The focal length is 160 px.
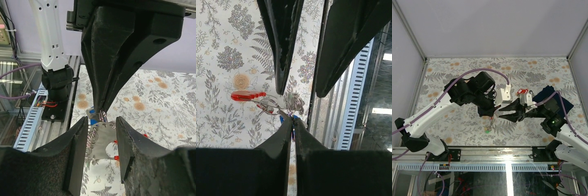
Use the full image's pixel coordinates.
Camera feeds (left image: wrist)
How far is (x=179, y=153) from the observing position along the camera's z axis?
33 millimetres

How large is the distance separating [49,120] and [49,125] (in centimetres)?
1.7

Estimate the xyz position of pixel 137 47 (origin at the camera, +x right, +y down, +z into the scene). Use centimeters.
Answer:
(2.7, -3.4, 10.7)

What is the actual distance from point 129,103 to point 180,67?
0.431 m

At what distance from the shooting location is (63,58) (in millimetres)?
442

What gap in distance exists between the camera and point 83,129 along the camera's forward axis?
11.5cm

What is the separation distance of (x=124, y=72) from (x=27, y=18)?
697 millimetres

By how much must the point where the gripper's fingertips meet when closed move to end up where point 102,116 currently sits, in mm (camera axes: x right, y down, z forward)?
(1, 0, 30)

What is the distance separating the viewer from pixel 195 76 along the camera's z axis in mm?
740

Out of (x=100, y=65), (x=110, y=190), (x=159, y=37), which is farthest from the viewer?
(x=110, y=190)

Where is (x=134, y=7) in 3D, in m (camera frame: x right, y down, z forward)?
(0.020, -0.049, 0.086)

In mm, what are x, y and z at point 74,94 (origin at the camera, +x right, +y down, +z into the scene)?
(-88, -15, 614)

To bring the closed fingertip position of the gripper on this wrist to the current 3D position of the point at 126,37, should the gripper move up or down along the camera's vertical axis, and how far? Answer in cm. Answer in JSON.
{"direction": "up", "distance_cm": 5.7}

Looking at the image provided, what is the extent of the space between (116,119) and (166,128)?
42.2 centimetres

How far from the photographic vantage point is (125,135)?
96 millimetres

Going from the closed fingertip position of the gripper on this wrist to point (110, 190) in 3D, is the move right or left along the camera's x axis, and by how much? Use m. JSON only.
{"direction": "right", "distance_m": 0.026}

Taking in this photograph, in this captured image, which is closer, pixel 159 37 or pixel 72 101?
pixel 159 37

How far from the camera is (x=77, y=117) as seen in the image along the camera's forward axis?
51.9 centimetres

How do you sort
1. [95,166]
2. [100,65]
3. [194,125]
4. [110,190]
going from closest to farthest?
1. [100,65]
2. [110,190]
3. [95,166]
4. [194,125]

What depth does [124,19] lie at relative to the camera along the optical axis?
8.8cm

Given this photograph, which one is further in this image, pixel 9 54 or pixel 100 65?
pixel 9 54

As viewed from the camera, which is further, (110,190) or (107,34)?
(110,190)

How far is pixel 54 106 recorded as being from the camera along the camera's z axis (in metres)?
0.534

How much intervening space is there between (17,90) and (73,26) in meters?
0.511

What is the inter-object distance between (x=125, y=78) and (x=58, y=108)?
422 millimetres

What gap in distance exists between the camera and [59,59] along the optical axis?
437 millimetres

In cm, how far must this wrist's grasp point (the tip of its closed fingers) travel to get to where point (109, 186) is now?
29.5
